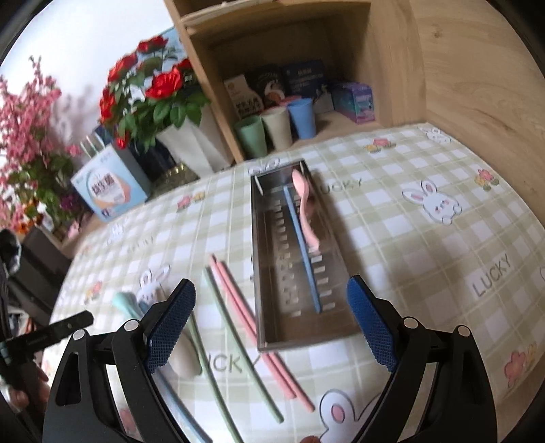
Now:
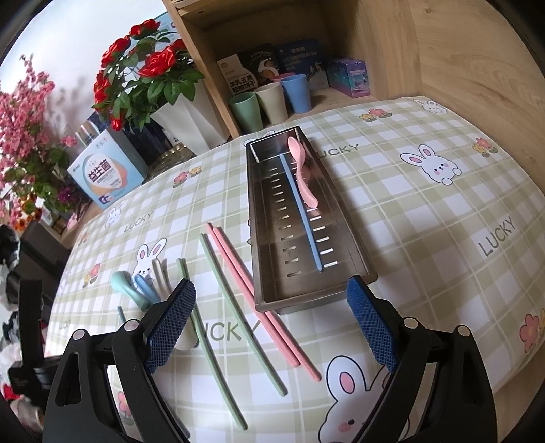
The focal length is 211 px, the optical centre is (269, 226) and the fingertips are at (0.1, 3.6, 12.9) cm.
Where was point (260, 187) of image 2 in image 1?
[263, 218]
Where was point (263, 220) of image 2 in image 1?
[265, 251]
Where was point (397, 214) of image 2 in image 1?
[395, 258]
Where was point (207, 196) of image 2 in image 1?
[211, 226]
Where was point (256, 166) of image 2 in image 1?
[260, 197]
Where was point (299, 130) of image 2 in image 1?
[303, 164]
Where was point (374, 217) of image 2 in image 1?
[373, 260]
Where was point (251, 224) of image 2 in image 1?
[254, 258]
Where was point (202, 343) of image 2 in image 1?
[205, 372]
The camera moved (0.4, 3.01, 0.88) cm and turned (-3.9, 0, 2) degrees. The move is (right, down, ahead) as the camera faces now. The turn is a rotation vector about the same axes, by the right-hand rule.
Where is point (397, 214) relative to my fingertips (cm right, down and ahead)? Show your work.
Match in image 1: (395, 258)
Lens distortion: too large to triangulate
Depth ≈ 20.7 cm
Right of the camera ≈ 14.6 cm
Down from the camera ≈ -1.3 cm
Offset = (right, down, depth) − fingertips = (14.6, -1.3, 20.7) − (0.1, 3.6, 12.9) = (14.5, -4.9, 7.8) cm
Between the fingers? no
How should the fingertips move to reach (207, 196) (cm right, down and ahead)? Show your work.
Match in image 1: (211, 226)
Lens distortion: small
With the camera's turn undone = (211, 226) rotated by (3.9, 0, -2) degrees = (211, 214)
Shift in y = 214 − 196 = 18 px
Pixels from centre = 214 − 226 = -12 px
Depth = (focal length × move down − pixels from centre × move ahead) / shift = (211 × 3.01 − (-12) × 0.88) / 18 = (635.11 − (-10.56)) / 18 = 645.67 / 18 = 35.9 cm
Right of the camera ≈ -10.8 cm
Down from the camera ≈ -5.3 cm
Offset = (right, down, depth) − fingertips = (-10.8, -5.3, 35.9) − (0.1, 3.6, 12.9) = (-10.9, -8.9, 23.0) cm
Between the fingers? no
